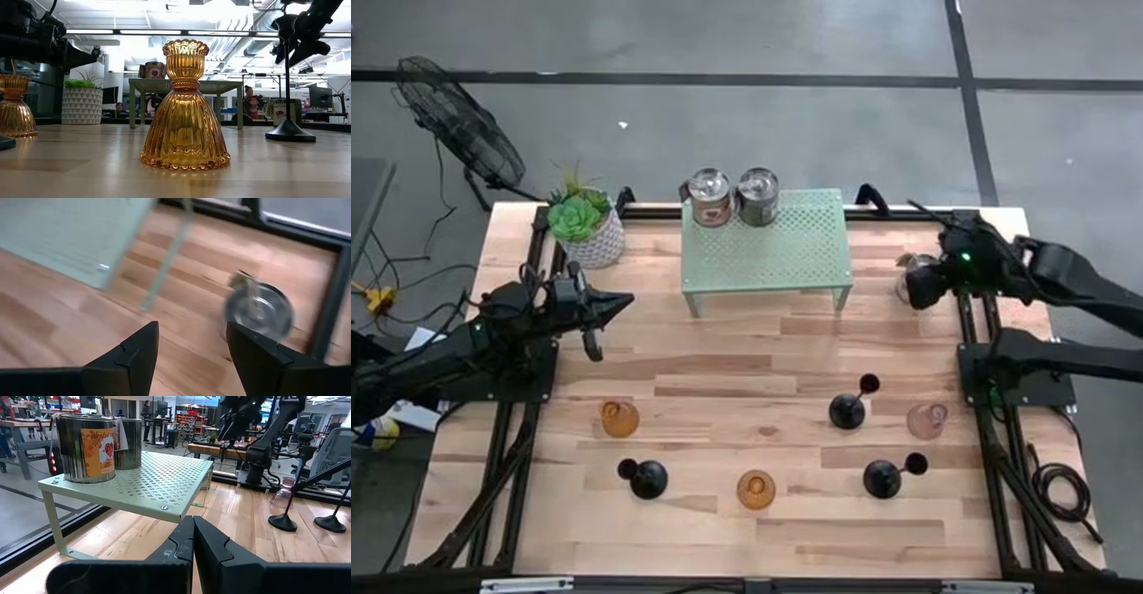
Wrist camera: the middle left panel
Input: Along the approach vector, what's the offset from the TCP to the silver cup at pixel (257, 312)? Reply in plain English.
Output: The gripper's remaining advance to be level with the silver cup at pixel (257, 312) is 92 millimeters.
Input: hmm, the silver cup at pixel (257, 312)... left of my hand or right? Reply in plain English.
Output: To grasp the silver cup at pixel (257, 312), the jaws have to slide right.
